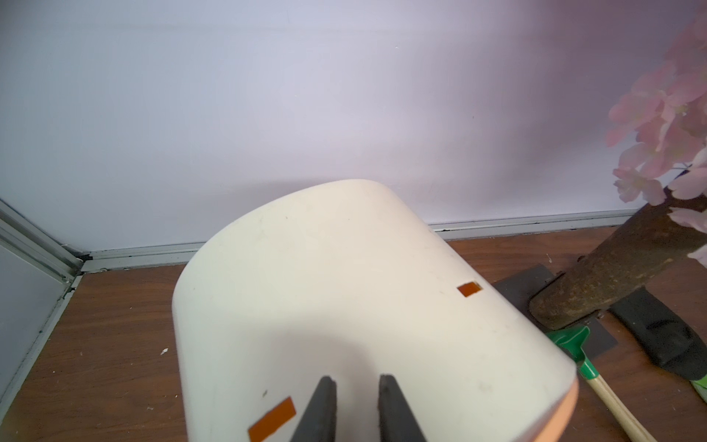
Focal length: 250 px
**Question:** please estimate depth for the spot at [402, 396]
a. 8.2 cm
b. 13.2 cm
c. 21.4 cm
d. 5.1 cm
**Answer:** a

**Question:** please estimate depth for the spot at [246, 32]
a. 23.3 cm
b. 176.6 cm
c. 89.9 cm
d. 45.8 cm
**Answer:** a

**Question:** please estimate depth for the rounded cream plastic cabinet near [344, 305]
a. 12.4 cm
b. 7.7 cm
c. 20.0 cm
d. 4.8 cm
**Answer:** a

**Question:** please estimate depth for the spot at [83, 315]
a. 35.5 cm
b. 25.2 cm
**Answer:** a

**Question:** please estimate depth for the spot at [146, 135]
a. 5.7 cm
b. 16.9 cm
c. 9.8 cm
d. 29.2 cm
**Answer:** d

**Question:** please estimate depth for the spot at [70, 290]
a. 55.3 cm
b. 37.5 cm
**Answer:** b

